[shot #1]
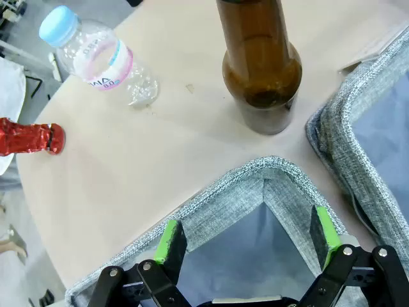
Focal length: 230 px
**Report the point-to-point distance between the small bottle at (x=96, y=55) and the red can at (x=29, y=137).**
20.0 cm

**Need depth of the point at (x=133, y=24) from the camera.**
31.8 cm

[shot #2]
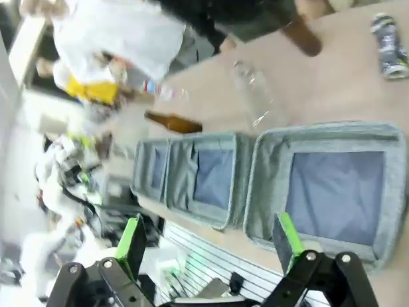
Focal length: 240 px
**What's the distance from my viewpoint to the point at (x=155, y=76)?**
131.1 cm

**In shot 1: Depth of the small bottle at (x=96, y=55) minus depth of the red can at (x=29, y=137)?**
-9.8 cm

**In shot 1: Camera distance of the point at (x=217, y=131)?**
26.0 cm

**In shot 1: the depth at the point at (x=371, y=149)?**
19.1 cm

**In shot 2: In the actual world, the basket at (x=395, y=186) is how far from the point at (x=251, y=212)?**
28.2 cm

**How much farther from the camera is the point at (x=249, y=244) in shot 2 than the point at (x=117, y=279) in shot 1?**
45.6 cm

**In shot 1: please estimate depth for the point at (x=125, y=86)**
22.8 cm

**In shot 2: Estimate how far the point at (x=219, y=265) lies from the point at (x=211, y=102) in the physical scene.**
55.8 cm

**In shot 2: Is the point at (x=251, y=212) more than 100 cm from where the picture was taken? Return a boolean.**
false

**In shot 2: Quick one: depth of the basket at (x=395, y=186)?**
29.5 cm

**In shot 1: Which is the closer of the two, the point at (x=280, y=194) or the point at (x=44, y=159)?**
the point at (x=280, y=194)

